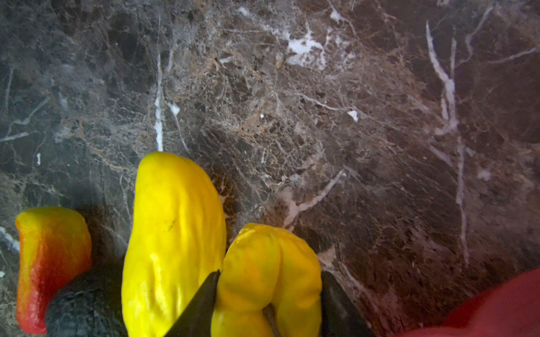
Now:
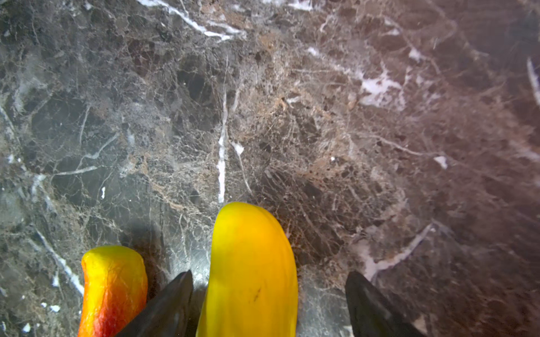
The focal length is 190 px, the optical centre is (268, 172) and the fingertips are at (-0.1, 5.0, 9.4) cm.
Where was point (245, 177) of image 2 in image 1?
[182, 137]
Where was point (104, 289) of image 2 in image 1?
[38, 242]
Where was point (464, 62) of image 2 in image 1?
[376, 24]
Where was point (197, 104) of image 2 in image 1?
[131, 65]
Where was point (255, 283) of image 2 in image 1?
[170, 216]
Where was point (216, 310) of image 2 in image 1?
[137, 241]
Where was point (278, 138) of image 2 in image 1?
[212, 98]
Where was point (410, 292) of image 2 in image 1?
[325, 227]
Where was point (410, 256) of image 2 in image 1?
[325, 197]
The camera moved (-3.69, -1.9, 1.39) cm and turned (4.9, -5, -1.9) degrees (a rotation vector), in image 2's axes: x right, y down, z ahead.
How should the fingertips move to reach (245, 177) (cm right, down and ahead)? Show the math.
Same point in image 1: (182, 137)
Lens distortion: small
Without the rotation = (182, 137) rotated by (-4.9, 5, 1.9) degrees = (203, 152)
Disparity in x = 203 - 245 = -42 px
Pixels from centre = 203 - 268 = -65 px
Depth = (focal length * move right - pixels from centre * move ahead) / disparity = (190 * (-3.69) - (-65) * 1.39) / (-42) = (-701.1 - (-90.35)) / (-42) = -610.75 / (-42) = 14.5 cm
Right of the camera = (x - centre x) * depth / focal length = (245 - 268) * 14.5 / 190 = -1.8 cm
Down from the camera = (y - centre y) * depth / focal length = (177 - 172) * 14.5 / 190 = 0.4 cm
From the fingertips = (right, down, depth) - fingertips = (-1.8, 0.4, 14.5) - (-0.1, 5.0, 9.4) = (-1.7, -4.6, 5.1) cm
Between the fingers? no
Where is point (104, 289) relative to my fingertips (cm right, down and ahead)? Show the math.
Same point in image 1: (38, 242)
Lens distortion: small
Without the rotation = (38, 242) rotated by (-4.9, 5, 1.9) degrees = (67, 246)
Disparity in y = 246 - 289 = -43 px
Pixels from centre = 246 - 172 = 74 px
Depth = (focal length * move down - pixels from centre * move ahead) / disparity = (190 * (-1.9) - 74 * 1.39) / (-43) = (-361 - 102.86) / (-43) = -463.86 / (-43) = 10.8 cm
Right of the camera: about -9.4 cm
Down from the camera: about 6.3 cm
From the fingertips = (right, down, depth) - fingertips = (-9.4, 6.3, 10.8) - (-0.1, 5.0, 9.4) = (-9.3, 1.3, 1.4) cm
Between the fingers? no
